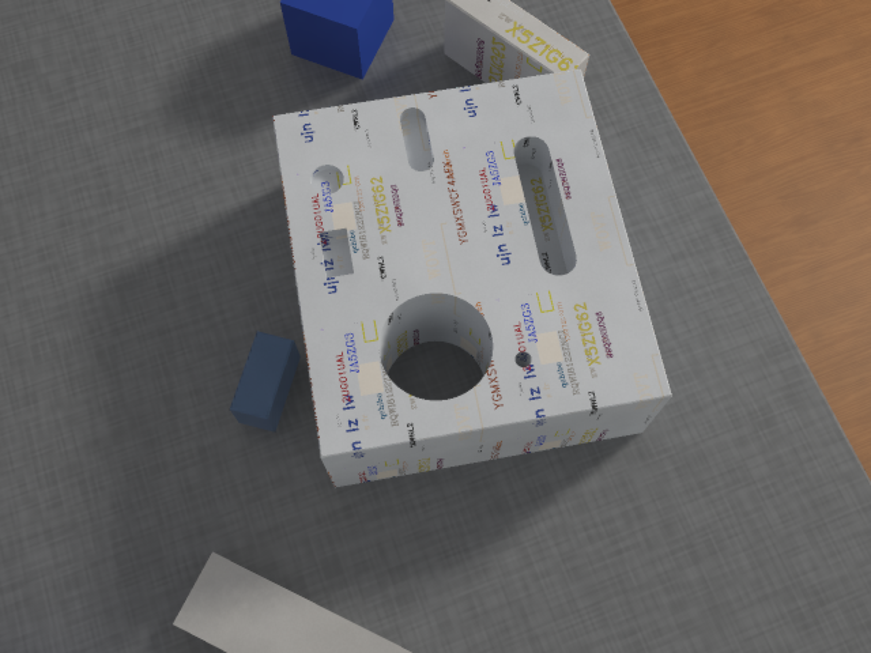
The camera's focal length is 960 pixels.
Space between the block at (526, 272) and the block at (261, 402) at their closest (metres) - 0.007 m
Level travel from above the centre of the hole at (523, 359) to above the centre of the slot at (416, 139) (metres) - 0.106 m
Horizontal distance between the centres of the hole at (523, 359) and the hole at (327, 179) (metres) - 0.111 m
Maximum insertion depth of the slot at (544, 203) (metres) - 0.023 m
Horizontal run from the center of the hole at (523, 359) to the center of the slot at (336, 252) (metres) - 0.086 m
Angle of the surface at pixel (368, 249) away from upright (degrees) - 90°
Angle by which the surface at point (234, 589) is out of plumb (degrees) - 90°
